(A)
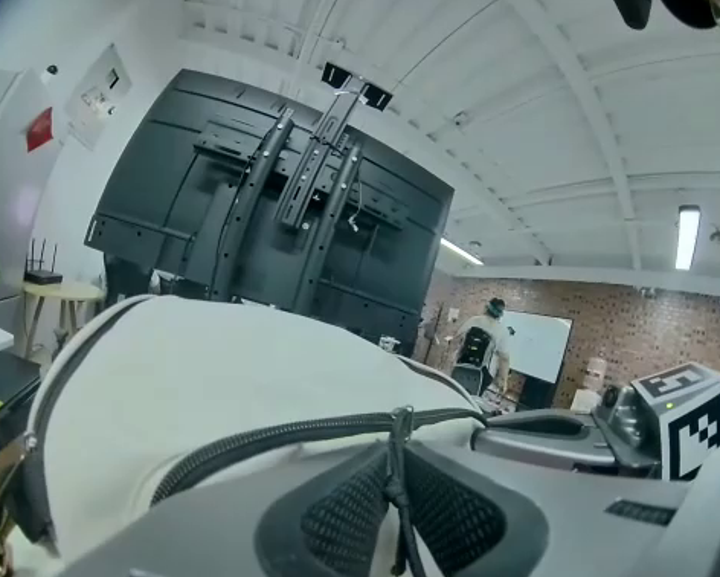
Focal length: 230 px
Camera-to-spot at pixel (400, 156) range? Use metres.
Approximately 0.88 meters.
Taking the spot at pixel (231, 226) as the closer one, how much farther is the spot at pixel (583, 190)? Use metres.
Approximately 1.29 meters.
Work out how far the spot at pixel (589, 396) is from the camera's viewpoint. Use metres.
Approximately 2.03 meters.
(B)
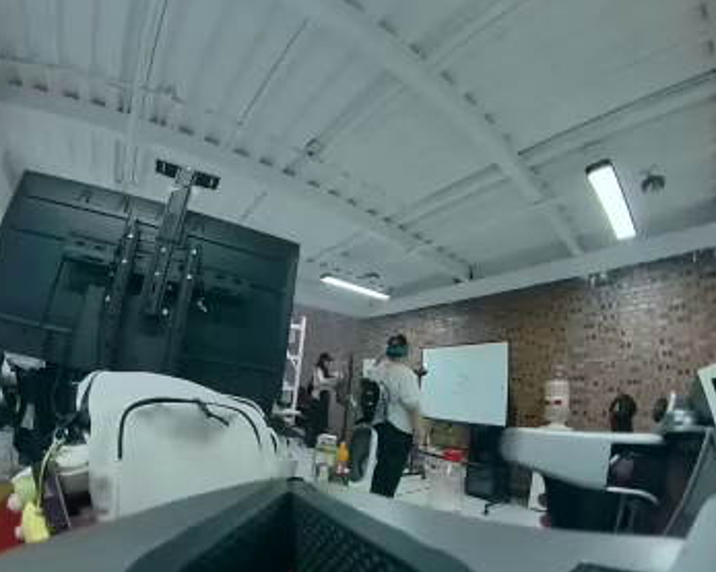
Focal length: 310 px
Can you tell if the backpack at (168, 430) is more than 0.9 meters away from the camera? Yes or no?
No.
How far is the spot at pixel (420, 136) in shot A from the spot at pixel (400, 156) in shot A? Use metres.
Approximately 1.86 meters.
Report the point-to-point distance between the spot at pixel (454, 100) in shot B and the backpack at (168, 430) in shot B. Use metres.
Approximately 2.42 meters.
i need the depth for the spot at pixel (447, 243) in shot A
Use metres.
Approximately 4.14 meters.
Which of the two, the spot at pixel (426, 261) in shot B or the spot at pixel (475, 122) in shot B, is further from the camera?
The spot at pixel (426, 261) in shot B.
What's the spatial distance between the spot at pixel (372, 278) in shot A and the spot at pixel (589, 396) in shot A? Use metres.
Approximately 3.68 meters.
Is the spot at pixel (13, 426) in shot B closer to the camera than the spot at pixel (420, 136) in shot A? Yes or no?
Yes.
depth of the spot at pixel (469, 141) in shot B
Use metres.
Approximately 2.57 meters.
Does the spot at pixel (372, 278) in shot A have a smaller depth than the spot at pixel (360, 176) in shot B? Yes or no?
Yes.
